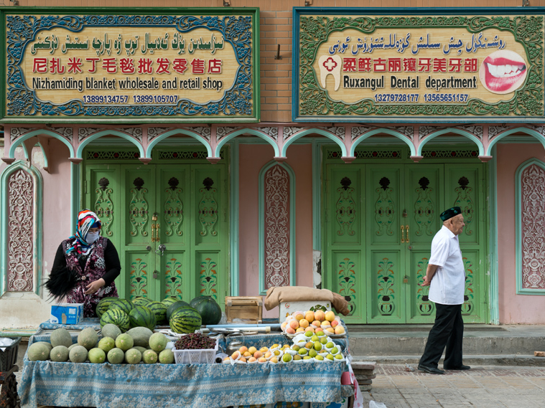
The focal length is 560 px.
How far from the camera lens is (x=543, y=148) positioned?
8.03 m

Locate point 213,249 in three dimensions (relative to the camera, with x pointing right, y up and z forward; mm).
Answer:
(-867, -677, 8233)

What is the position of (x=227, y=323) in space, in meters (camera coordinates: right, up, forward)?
(-0.41, -1.12, 5.20)

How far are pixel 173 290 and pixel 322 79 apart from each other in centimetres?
373

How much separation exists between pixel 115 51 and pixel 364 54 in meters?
3.15

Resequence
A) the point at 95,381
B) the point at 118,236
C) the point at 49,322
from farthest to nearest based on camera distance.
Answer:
the point at 118,236
the point at 49,322
the point at 95,381

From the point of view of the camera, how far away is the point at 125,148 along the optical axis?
8.24 m

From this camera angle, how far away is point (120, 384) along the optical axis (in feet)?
13.5

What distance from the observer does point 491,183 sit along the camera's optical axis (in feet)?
26.8

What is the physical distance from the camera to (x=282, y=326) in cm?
492

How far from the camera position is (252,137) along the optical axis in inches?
319

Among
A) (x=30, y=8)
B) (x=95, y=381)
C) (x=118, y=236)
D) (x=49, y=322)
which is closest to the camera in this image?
(x=95, y=381)

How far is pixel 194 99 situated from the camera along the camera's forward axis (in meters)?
7.04

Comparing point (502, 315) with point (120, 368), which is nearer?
point (120, 368)

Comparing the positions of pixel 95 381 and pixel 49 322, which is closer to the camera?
pixel 95 381

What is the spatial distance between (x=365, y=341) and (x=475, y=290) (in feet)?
6.77

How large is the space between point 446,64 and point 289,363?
4668 millimetres

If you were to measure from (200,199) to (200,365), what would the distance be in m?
4.37

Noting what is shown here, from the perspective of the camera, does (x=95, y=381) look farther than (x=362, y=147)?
No

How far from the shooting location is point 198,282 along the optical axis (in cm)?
824

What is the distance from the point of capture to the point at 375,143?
26.9 feet

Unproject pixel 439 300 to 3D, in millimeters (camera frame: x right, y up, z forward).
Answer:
(1849, -1071, 6183)

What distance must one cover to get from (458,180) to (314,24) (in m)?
3.16
